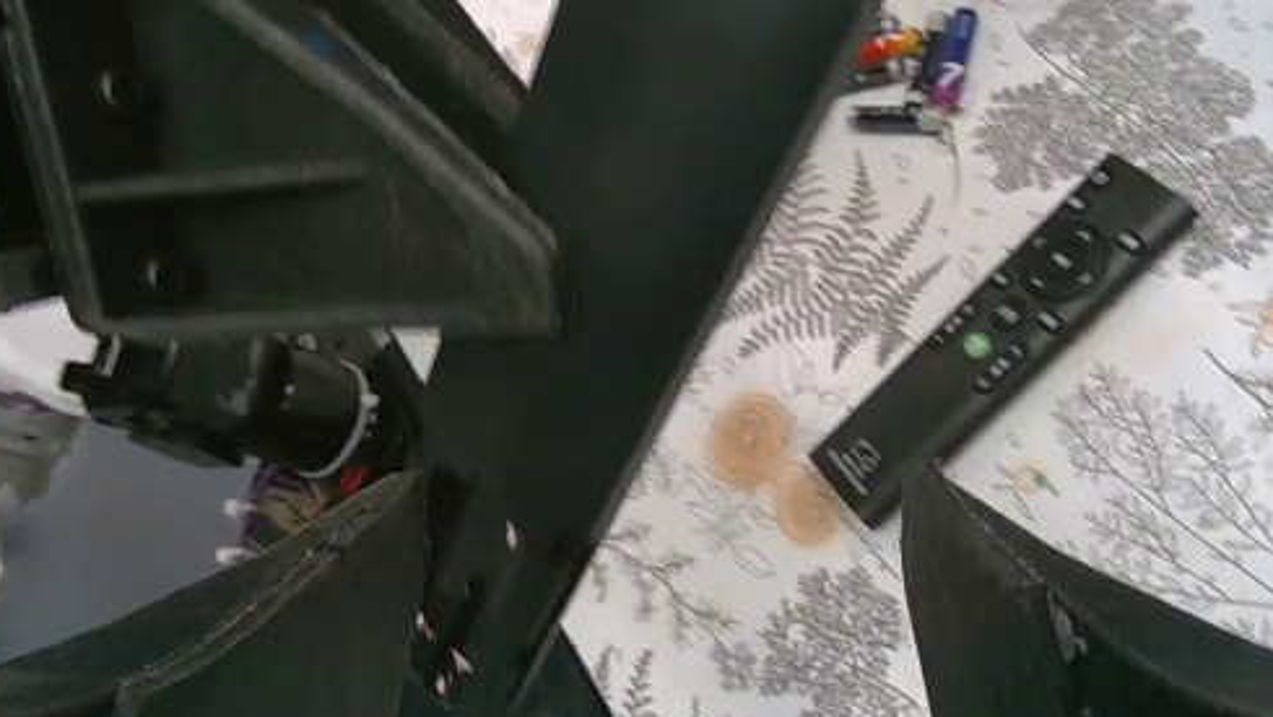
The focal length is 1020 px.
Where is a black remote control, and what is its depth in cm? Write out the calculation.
Location: (1121, 216)
Endpoints: (842, 496), (1157, 182)
Size in pixels = sqrt((1157 - 842)^2 + (496 - 182)^2) = 445 px
Physical size: about 14.9 cm
Depth = focal length * physical size / size in pixels = 1020 * 14.9 / 445 = 34.2 cm
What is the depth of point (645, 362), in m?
0.14
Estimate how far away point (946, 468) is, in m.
0.36
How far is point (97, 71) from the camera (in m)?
0.15
